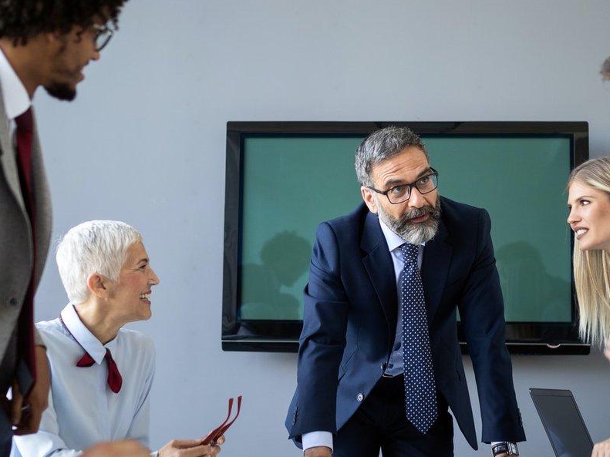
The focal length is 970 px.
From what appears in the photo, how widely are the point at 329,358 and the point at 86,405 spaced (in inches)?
24.5

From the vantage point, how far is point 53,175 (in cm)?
399

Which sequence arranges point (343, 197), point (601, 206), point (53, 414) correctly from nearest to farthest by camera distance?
point (53, 414), point (601, 206), point (343, 197)

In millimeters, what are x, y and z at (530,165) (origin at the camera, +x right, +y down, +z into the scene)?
(868, -243, 3686)

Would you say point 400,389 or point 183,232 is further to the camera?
point 183,232

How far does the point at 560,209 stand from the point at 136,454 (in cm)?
276

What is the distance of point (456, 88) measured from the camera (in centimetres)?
388

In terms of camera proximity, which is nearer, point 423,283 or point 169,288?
point 423,283

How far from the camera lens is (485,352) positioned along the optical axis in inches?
102

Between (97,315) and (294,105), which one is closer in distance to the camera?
(97,315)

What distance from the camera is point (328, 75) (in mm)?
3933

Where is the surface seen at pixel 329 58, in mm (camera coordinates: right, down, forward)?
(102, -691, 3949)

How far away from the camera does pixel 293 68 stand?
3958 millimetres

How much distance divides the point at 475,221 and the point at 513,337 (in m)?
0.98

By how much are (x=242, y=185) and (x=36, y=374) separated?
2128 millimetres

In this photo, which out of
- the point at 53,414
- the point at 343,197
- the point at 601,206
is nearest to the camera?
the point at 53,414

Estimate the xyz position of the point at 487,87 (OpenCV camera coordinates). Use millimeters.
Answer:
(734, -565, 3869)

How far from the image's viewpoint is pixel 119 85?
13.2ft

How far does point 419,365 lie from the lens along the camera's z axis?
2539 mm

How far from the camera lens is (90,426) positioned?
240 cm

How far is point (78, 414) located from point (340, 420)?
0.67 meters

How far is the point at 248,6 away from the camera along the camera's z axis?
4.01 meters

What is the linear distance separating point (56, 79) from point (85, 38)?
9 centimetres
